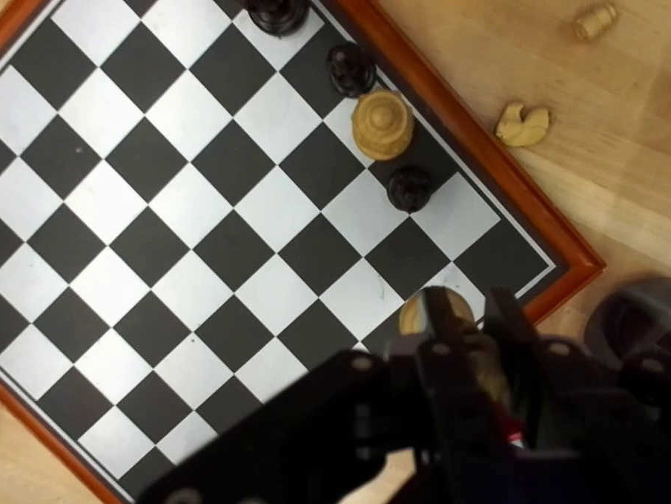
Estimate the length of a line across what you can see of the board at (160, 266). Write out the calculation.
True size: about 36.5 cm
Edge pixels: (6, 403), (411, 44)
Size in pixels = sqrt((411 - 6)^2 + (403 - 44)^2) = 541 px
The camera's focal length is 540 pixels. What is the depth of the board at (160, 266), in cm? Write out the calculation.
Distance = focal length * true size / size in pixels = 540 * 36.5 / 541 = 36.4 cm
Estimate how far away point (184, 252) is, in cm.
35.4
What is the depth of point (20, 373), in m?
0.375
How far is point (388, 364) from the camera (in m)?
0.121
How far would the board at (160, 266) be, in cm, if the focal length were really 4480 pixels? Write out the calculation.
Distance = focal length * true size / size in pixels = 4480 * 36.5 / 541 = 302.3 cm
